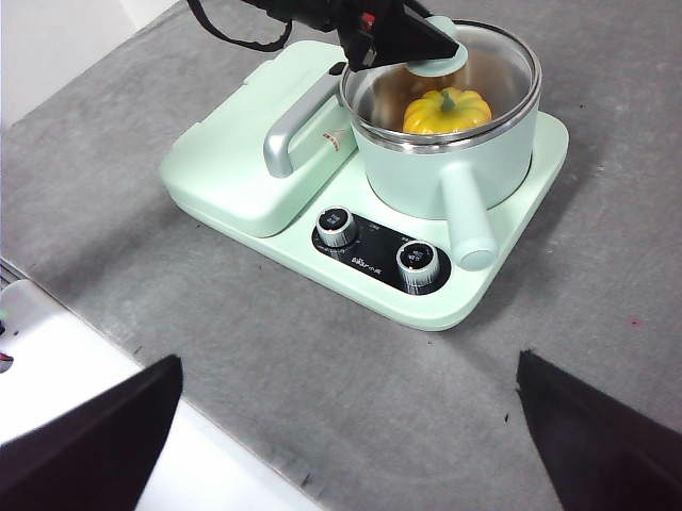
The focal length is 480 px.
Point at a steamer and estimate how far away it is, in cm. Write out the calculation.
Location: (448, 176)
Opposite edges: (372, 186), (535, 119)
Size in pixels = √((535 - 372)² + (186 - 119)²) = 176 px
Physical size ≈ 14.3 cm
Depth = focal length × physical size / size in pixels = 480 × 14.3 / 176 = 39.0 cm
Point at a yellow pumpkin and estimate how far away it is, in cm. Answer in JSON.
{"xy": [445, 111], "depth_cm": 42.5}
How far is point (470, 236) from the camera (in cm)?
32.2
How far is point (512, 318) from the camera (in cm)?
41.1
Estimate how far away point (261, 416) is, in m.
0.41
